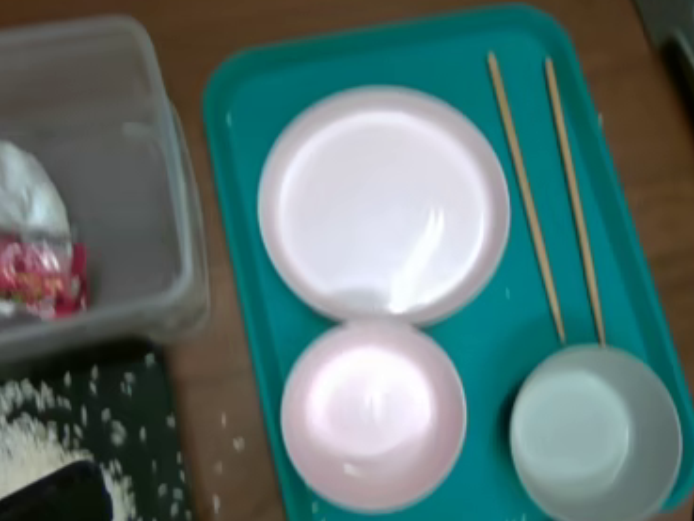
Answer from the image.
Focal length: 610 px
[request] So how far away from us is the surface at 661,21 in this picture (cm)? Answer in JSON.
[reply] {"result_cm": 50.0}
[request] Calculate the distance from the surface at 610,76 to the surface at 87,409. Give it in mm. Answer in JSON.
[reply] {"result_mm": 485}
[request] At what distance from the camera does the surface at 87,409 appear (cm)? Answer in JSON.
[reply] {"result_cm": 43.3}
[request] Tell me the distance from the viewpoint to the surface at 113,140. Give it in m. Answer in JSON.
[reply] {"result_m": 0.479}
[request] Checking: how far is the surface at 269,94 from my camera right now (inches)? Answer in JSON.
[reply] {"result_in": 19.4}
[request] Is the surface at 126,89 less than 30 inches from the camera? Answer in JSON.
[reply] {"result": true}
